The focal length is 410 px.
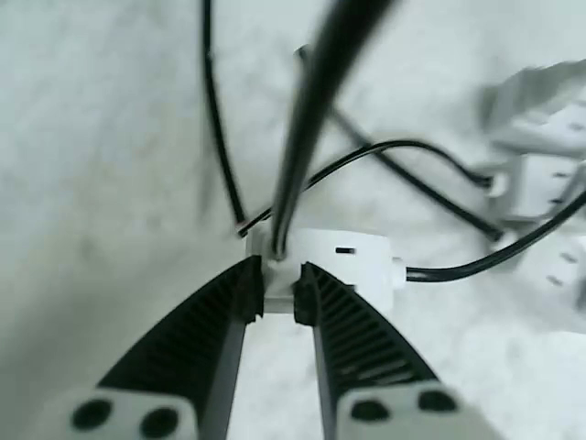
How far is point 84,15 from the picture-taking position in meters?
0.198

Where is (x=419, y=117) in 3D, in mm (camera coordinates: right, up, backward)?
(64, 46, -201)

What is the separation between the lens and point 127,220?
0.186m

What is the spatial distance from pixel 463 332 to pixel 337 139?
10.5cm

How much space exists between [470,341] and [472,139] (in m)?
0.094

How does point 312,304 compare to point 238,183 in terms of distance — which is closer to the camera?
point 312,304

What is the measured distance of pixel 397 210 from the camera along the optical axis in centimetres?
19.5

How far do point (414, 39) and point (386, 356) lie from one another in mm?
169

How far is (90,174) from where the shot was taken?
0.614 feet

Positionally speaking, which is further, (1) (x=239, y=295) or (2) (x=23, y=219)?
(2) (x=23, y=219)

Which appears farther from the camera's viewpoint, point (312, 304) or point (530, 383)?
point (530, 383)

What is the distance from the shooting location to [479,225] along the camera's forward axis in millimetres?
190

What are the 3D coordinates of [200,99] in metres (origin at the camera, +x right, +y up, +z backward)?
(-0.041, 0.054, -0.195)

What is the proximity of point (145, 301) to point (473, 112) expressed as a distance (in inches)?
6.97

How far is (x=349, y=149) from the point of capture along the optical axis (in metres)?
0.197

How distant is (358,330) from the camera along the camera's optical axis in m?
0.100

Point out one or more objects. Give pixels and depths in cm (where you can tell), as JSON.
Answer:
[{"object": "white rectangular plastic connector", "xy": [352, 261]}, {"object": "thinner black lead", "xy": [410, 143], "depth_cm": 19.8}, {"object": "thick black cord", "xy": [316, 102]}]

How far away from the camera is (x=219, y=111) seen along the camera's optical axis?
0.641ft
